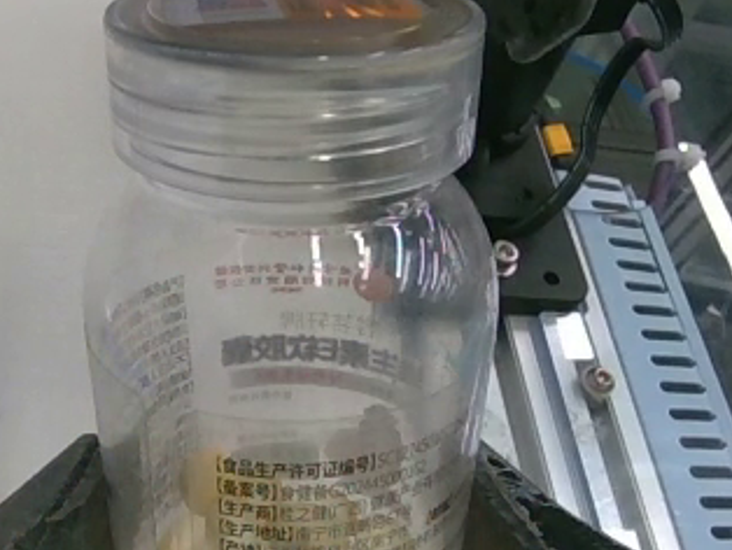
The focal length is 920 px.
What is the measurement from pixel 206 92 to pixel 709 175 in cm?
36.5

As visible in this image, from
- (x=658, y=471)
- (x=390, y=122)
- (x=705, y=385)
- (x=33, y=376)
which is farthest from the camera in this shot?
(x=705, y=385)

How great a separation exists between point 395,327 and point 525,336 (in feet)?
0.772

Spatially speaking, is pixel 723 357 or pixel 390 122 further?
pixel 723 357

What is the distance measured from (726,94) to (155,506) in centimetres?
41.4

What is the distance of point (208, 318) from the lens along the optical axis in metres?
0.091

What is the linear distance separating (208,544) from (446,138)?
52 mm

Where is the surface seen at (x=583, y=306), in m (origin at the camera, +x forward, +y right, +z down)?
(0.340, 0.079, 0.012)

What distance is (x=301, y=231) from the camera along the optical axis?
8.8 cm

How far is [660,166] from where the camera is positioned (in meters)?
0.403

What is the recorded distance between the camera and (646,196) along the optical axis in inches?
15.40

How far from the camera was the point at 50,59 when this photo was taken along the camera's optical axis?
1.098 feet

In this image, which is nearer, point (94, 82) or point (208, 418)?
point (208, 418)

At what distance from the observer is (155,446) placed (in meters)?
0.099

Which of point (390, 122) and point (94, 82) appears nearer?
point (390, 122)

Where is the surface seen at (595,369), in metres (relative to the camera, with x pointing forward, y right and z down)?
(0.317, 0.078, 0.033)

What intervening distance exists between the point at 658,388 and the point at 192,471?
0.848ft

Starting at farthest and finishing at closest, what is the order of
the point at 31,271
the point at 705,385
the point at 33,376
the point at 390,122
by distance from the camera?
1. the point at 705,385
2. the point at 31,271
3. the point at 33,376
4. the point at 390,122

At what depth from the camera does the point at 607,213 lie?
37.5 centimetres

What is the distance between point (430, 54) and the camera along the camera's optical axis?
0.279 ft

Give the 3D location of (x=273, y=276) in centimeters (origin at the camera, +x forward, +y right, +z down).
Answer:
(8.9, -0.9, 0.0)

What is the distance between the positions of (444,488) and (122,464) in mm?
39

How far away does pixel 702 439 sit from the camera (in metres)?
0.318
